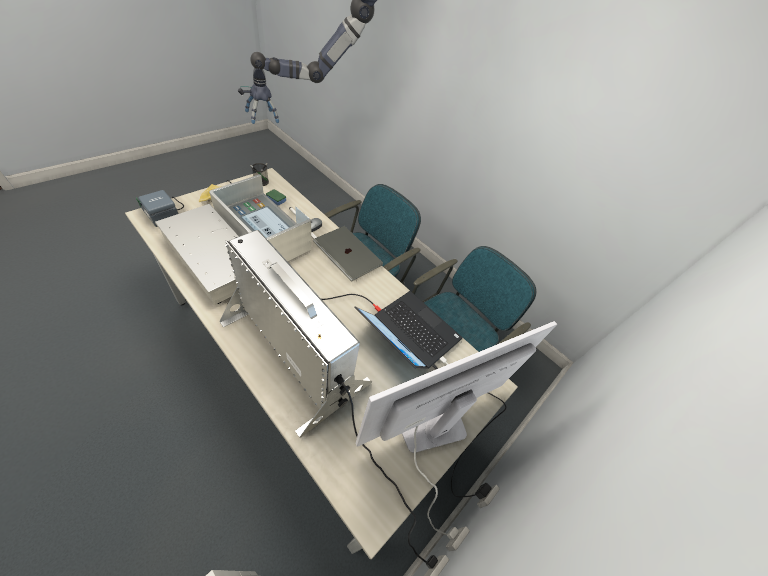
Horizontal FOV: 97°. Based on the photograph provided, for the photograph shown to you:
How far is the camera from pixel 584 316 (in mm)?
2051

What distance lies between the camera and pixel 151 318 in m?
2.110

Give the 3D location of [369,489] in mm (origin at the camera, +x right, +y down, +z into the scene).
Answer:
(-45, 629, 1070)

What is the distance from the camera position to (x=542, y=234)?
6.580 feet

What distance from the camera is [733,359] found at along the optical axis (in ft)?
2.127

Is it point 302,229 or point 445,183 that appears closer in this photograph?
point 302,229

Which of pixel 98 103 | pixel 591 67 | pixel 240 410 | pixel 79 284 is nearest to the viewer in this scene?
pixel 591 67

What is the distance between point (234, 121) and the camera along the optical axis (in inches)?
136.43

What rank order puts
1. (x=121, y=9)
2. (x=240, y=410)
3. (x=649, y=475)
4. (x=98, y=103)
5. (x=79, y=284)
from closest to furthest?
(x=649, y=475), (x=240, y=410), (x=79, y=284), (x=121, y=9), (x=98, y=103)

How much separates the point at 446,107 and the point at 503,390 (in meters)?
1.668

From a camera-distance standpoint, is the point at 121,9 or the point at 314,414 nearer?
the point at 314,414

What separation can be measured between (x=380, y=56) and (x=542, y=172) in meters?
1.326

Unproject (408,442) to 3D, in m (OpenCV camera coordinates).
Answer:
(0.083, 0.526, 1.165)

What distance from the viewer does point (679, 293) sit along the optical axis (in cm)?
135.8

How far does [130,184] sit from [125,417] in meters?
2.040

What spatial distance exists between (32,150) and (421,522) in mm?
3661

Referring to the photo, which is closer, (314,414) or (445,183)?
(314,414)

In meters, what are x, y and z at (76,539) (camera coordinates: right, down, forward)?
(-1.279, 1.046, 1.425)

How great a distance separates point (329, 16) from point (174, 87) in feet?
4.955

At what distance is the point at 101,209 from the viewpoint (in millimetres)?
2621

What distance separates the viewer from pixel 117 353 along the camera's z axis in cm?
194.1

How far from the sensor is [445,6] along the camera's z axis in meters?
1.811

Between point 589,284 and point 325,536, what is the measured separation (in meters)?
1.873
